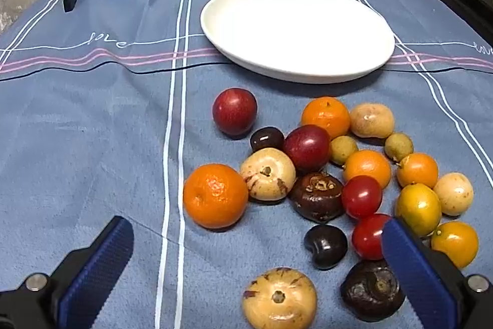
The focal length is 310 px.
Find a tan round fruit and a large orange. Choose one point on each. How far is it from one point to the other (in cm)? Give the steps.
Tan round fruit: pixel (280, 304), depth ≈ 15.8 cm
Large orange: pixel (215, 191), depth ≈ 20.1 cm
Offset in the image plane ≈ 7.3 cm
Depth offset = 20.1 - 15.8 = 4.3 cm
Straight-line distance = √(offset in the image plane² + depth offset²) = √(7.3² + 4.3²) = 8.5 cm
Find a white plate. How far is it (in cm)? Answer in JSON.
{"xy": [288, 32], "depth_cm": 40.8}
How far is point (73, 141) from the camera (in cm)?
26.8
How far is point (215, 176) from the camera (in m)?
0.21
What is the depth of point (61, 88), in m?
0.31
